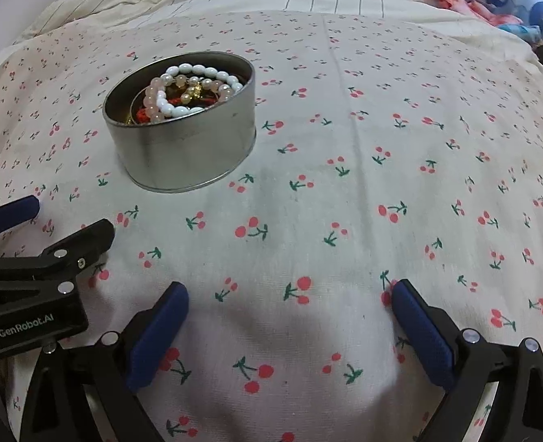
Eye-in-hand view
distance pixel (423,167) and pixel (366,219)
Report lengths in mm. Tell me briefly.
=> The distance from pixel (423,167) to pixel (366,219) is 59 millimeters.
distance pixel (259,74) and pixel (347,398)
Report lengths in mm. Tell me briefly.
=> The distance from pixel (259,74) to pixel (347,398) is 248 millimeters.
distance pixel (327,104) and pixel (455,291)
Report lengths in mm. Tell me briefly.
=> The distance from pixel (327,104) to pixel (455,291) is 151 millimeters.
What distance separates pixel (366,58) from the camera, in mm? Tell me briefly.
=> In camera coordinates, pixel (366,58) has a depth of 225 millimeters.
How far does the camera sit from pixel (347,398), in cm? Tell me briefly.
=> The camera is separated from pixel (347,398) by 7.1 centimeters.
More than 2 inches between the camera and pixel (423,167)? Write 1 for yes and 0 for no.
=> 1
